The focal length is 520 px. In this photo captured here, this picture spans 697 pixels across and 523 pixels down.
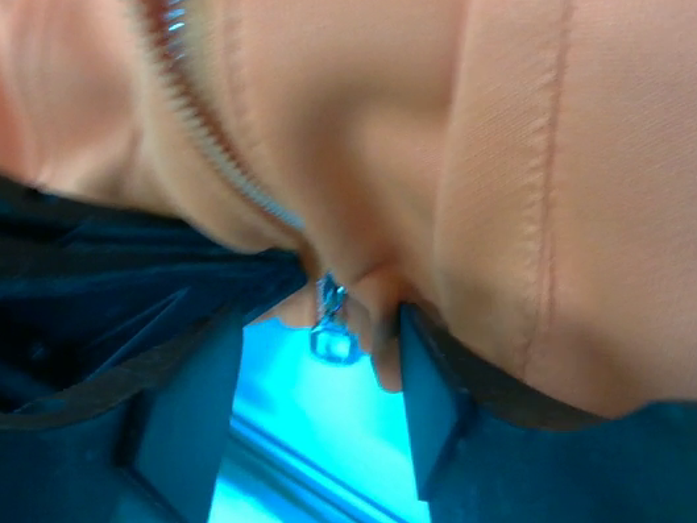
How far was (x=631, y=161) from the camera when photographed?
3.89 inches

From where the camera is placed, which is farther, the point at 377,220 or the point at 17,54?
the point at 17,54

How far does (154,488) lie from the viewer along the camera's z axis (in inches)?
3.32

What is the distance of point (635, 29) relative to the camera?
9.2cm

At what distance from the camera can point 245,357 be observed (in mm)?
220

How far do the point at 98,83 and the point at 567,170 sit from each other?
0.598 ft

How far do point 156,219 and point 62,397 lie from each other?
3.74 inches

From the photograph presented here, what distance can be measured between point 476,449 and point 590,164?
0.203ft

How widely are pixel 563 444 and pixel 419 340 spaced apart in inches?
3.01

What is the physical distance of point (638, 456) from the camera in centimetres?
3.9

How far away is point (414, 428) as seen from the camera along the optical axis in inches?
5.11

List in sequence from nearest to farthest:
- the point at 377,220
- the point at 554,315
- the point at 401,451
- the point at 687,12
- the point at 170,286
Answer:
the point at 687,12 < the point at 554,315 < the point at 377,220 < the point at 170,286 < the point at 401,451

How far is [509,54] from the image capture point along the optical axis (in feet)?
0.334

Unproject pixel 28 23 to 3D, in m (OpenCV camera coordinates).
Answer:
(-0.132, -0.098, 0.205)

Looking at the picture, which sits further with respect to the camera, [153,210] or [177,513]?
[153,210]

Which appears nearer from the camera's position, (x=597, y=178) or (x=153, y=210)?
(x=597, y=178)

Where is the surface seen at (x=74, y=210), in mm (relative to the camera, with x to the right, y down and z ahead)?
(-86, -16, 159)

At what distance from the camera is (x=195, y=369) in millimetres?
105

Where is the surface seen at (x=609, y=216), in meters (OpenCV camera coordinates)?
(0.053, -0.009, 0.104)

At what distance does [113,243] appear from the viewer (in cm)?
15.7

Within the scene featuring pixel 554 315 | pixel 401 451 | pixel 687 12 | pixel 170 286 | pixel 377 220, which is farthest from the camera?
pixel 401 451

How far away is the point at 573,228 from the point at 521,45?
0.126 feet

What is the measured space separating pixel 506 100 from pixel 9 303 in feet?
0.461
